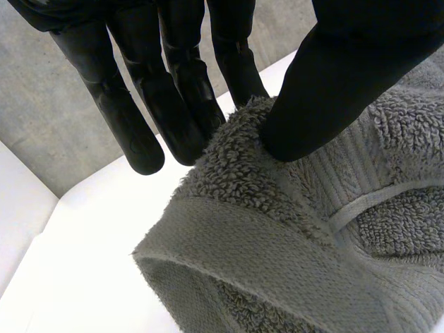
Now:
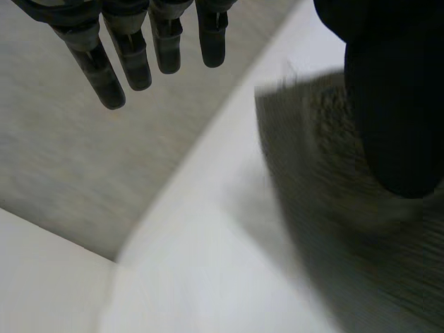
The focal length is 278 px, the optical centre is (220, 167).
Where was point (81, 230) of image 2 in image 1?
[38, 158]
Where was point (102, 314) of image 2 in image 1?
[35, 236]
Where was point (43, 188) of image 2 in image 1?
[17, 107]
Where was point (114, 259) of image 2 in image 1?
[59, 196]
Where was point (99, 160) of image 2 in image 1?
[80, 103]
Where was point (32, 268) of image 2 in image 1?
out of view
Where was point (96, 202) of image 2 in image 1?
[62, 139]
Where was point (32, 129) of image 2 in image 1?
[29, 50]
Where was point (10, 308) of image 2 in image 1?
out of view
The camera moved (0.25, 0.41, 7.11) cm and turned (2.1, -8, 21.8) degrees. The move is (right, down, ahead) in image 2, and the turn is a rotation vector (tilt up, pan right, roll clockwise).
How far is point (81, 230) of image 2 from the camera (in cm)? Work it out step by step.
Same point in image 1: (38, 158)
Lens distortion: small
Corrected for the turn = (38, 158) rotated by (-2.1, 8, -21.8) degrees = (98, 225)
Disparity in x = 98 - 81 = 17 px
Pixels from centre = 98 - 220 = -122 px
Depth = (focal length * move right - pixels from centre * move ahead) / disparity = (278 * 0.25 - (-122) * 7.11) / 17 = (69.5 - (-867.42)) / 17 = 936.92 / 17 = 55.1 cm
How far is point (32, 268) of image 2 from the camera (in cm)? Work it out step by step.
Same point in image 1: out of view, so can't triangulate
Depth by eye: about 42.1 cm
